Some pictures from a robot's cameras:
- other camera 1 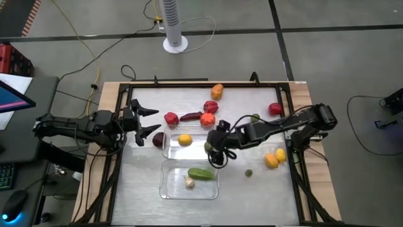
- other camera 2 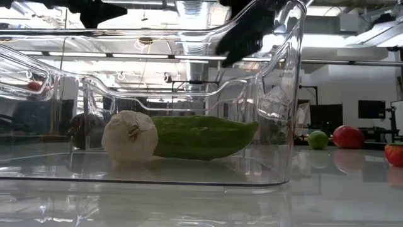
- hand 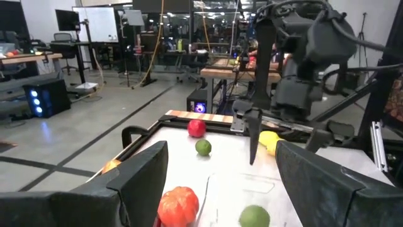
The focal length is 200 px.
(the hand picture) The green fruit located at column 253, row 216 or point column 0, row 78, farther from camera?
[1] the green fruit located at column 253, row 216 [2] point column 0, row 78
2
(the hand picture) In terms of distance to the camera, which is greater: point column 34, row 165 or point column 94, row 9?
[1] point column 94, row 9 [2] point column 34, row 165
1
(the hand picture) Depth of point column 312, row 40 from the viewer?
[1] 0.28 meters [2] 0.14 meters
1
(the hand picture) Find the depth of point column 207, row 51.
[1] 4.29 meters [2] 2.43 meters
1
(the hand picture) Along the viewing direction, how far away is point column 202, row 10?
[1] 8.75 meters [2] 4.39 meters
2
